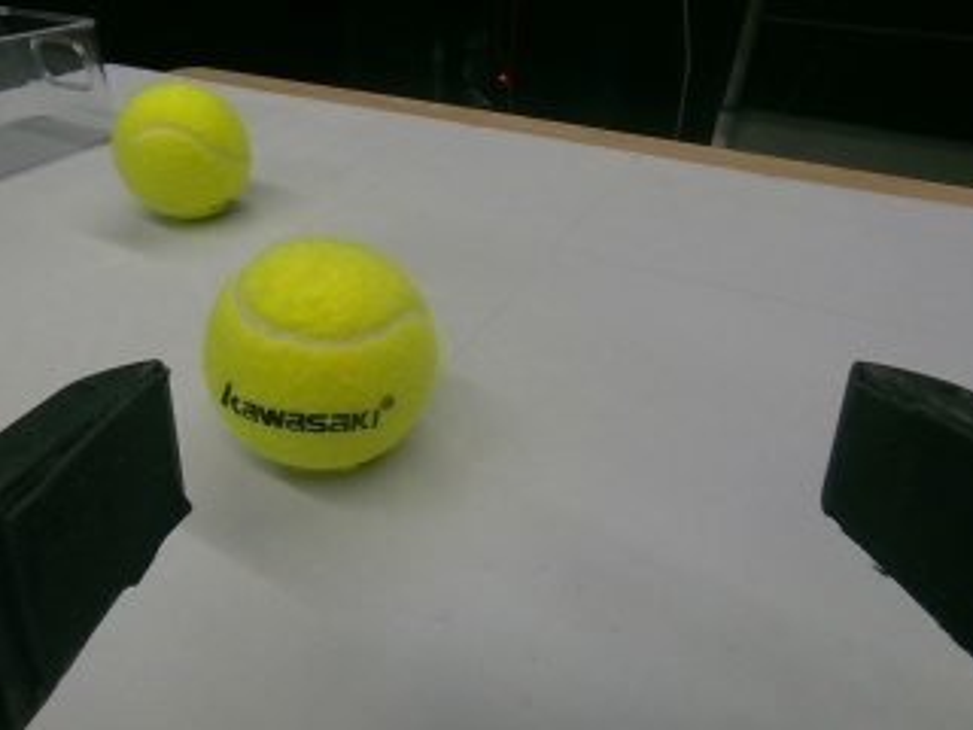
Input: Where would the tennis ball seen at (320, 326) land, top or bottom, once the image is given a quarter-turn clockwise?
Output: Top.
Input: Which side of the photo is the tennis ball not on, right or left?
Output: Right.
